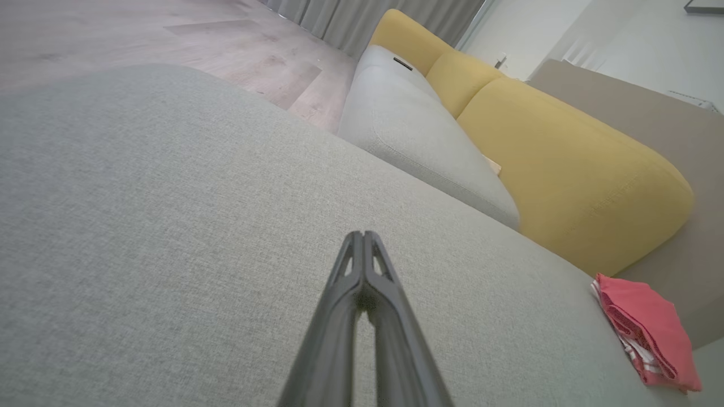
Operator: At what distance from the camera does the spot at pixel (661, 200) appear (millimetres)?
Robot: 666 millimetres.
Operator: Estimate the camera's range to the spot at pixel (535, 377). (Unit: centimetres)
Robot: I'd estimate 26.3 centimetres.
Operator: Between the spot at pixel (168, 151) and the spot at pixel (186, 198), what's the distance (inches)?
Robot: It's about 2.4 inches.
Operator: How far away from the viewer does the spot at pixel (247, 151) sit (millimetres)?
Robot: It's about 292 millimetres away.
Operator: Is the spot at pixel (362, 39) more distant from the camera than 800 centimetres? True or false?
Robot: False
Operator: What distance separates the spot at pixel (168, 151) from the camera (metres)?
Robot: Looks like 0.240 metres.
